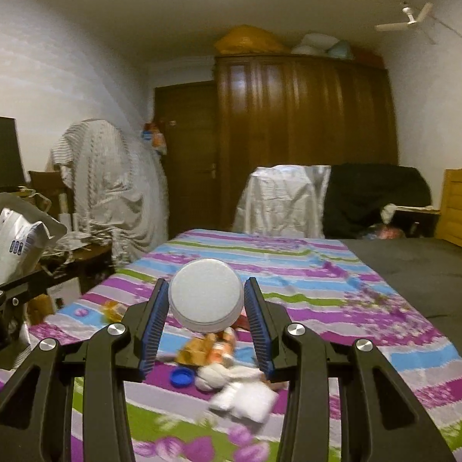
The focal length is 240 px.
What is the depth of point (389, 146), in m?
1.791
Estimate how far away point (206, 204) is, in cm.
279.9
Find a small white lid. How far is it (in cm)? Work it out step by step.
Location: (205, 290)
Opposite edges: (205, 258), (205, 332)
Apparent span = 332 − 258 = 74 px
True span ≈ 3.8 cm
Distance = focal length × true span ÷ apparent span = 240 × 3.8 ÷ 74 = 12.3 cm
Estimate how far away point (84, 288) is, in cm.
119.2
